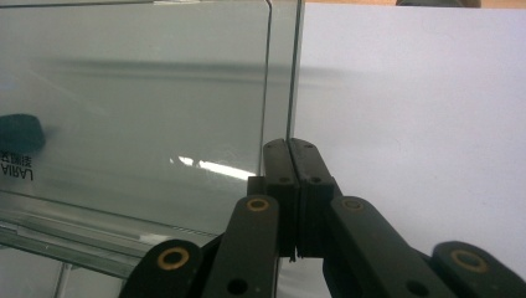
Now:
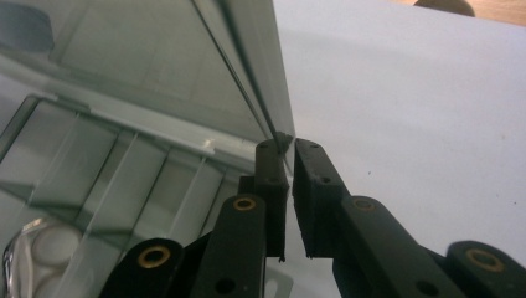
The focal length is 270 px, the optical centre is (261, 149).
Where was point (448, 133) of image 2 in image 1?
[476, 180]
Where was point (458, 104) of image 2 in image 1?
[482, 137]
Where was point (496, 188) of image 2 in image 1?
out of view
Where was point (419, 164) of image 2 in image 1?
[445, 229]
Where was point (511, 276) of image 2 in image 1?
on the gripper
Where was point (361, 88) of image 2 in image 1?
[352, 134]
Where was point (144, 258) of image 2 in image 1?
on the gripper
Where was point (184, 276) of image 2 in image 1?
on the gripper
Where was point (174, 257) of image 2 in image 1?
on the gripper
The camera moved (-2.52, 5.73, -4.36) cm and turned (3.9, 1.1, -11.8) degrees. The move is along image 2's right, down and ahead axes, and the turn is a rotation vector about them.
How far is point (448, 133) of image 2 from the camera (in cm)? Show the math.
Match in image 1: (476, 180)
Lens distortion: small
Corrected for the turn = (476, 180) rotated by (-3.9, -1.1, 11.8) degrees = (458, 241)
Shift in y = 241 - 133 = 108 px
Pixels from centre = 241 - 149 = 92 px
Depth = (focal length × move down - pixels from centre × move ahead) / shift = (270 × 5.73 - 92 × (-4.36)) / 108 = (1547.1 - (-401.12)) / 108 = 1948.22 / 108 = 18.0 cm
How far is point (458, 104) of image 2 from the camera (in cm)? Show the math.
Match in image 1: (482, 137)
Lens distortion: small
Corrected for the turn = (482, 137) rotated by (-3.9, -1.1, 11.8) degrees = (471, 200)
Shift in y = 200 - 104 = 96 px
Pixels from centre = 200 - 149 = 51 px
Depth = (focal length × move down - pixels from centre × move ahead) / shift = (270 × 5.73 - 51 × (-4.36)) / 96 = (1547.1 - (-222.36)) / 96 = 1769.46 / 96 = 18.4 cm
